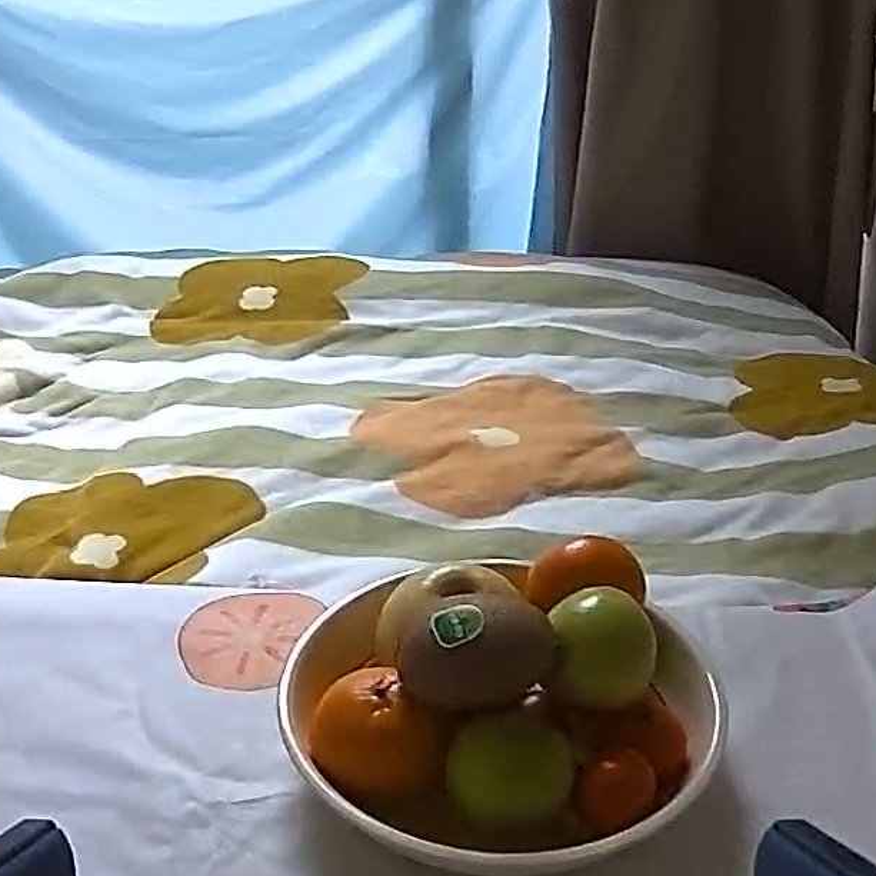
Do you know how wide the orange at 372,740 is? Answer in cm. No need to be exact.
6 centimeters
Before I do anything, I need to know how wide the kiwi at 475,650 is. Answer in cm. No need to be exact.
5 centimeters
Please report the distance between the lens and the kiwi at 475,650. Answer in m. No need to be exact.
0.42 meters
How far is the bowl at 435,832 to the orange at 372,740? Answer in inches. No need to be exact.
2 inches
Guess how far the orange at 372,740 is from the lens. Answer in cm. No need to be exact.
43 centimeters
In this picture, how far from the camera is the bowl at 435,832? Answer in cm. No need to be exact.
43 centimeters
